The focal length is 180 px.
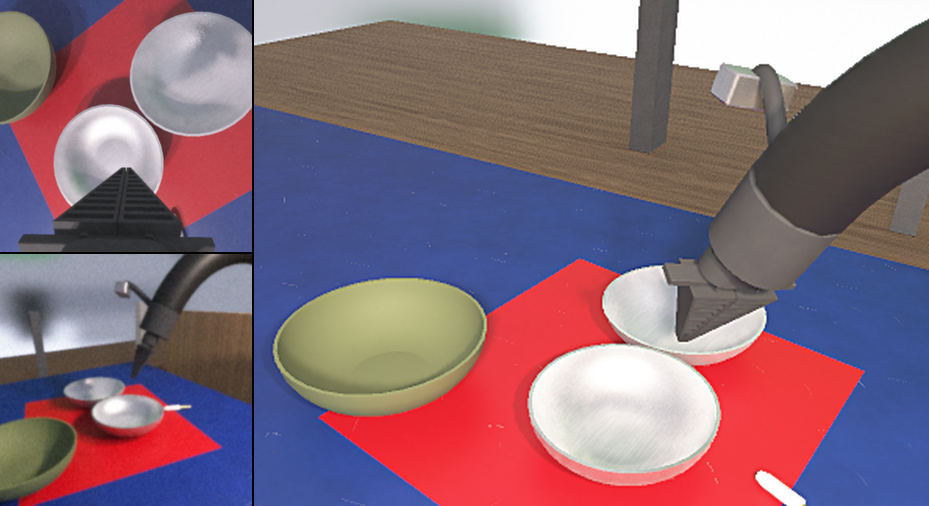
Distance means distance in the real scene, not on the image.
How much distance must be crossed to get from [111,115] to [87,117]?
0.037 metres

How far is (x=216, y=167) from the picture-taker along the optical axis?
244mm

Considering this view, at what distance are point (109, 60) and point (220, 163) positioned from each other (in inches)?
9.30

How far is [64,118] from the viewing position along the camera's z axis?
0.315m

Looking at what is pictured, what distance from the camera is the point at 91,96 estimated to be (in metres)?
0.305

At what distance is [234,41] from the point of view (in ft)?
0.746

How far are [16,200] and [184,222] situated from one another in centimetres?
28.2

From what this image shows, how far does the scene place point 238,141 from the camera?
239mm

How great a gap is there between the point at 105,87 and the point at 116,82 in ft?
0.065

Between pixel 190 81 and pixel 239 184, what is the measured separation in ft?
0.526

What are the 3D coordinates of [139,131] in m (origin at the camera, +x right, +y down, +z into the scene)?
(0.020, 0.008, 0.263)

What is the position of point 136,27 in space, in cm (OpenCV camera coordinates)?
(1.7, -16.4, 29.6)

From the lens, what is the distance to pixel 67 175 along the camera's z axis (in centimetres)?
27.3

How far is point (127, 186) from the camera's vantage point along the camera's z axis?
13.7 centimetres

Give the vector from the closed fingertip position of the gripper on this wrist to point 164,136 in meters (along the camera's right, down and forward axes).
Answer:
(0.058, -0.028, 0.090)

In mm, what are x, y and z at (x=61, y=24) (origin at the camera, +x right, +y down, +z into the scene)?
(-118, -187, 336)

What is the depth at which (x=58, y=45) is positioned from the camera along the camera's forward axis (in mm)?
333

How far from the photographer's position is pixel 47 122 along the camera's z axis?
1.058ft

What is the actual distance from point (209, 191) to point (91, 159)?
0.182m
